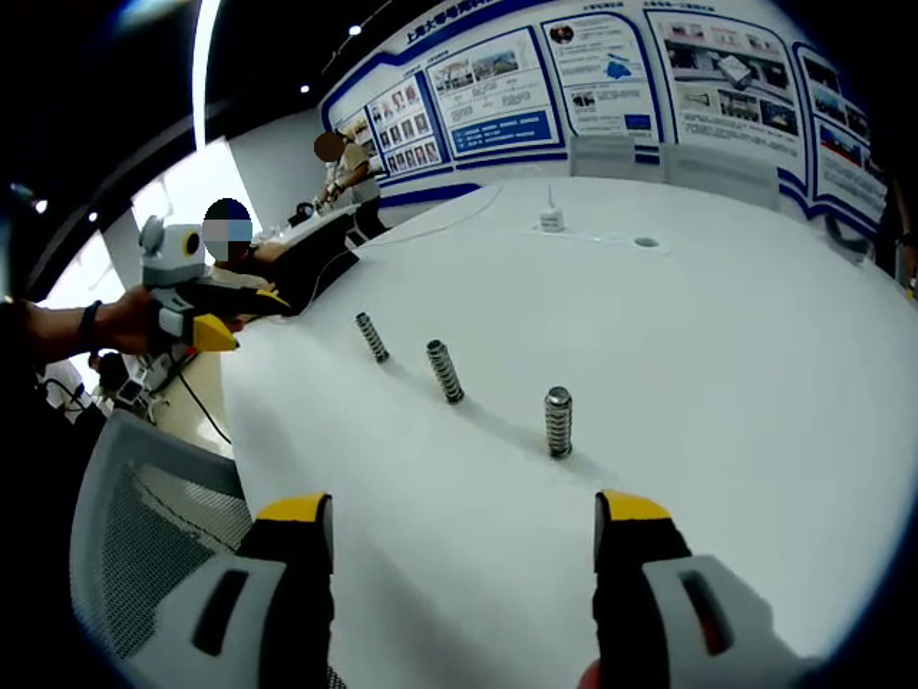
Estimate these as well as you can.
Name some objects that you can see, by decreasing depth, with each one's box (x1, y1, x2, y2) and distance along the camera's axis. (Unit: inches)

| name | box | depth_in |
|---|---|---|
| blue white poster board | [369, 76, 443, 175] | 100.2 |
| gray mesh chair | [569, 136, 664, 184] | 57.7 |
| white plastic device | [539, 185, 565, 233] | 18.4 |
| metal spring | [356, 313, 390, 363] | 11.4 |
| metal spring | [427, 340, 465, 403] | 8.6 |
| metal spring | [545, 386, 572, 459] | 6.0 |

